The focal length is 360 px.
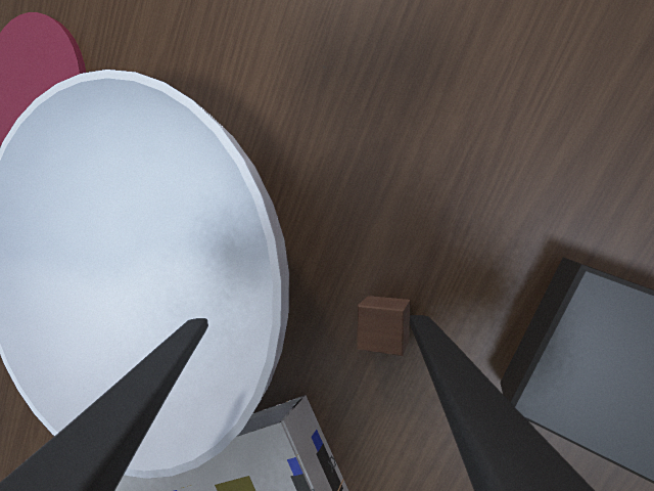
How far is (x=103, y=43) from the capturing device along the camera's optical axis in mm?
191

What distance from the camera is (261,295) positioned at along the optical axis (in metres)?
0.159

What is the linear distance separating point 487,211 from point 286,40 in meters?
0.111

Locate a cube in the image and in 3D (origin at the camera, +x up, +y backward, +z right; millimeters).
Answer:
[383,325], at (-30, -132, 21)

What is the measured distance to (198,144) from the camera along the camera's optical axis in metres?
0.154

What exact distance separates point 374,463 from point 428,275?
8.7 cm

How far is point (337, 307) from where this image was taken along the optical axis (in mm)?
157

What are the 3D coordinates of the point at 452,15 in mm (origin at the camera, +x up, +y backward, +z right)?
(84, -132, 46)

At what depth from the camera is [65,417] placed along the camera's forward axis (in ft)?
0.537

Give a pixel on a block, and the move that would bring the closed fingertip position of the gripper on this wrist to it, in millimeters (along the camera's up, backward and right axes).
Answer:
(591,366), offset (-8, 24, 84)

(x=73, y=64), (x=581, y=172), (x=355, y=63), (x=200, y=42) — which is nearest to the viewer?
(x=581, y=172)

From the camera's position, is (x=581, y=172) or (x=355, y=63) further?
(x=355, y=63)

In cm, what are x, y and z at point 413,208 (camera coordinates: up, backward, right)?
(1.5, -14.2, 3.4)

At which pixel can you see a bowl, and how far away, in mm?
(137,261), 190 mm

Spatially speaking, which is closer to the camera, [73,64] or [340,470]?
[340,470]

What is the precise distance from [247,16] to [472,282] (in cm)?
15.0

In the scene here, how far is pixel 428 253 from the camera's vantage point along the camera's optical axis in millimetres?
141

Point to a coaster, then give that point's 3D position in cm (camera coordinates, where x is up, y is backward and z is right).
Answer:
(33, 62), at (10.5, -20.6, -16.9)

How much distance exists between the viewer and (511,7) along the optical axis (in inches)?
4.92

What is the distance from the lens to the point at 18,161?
0.161 metres
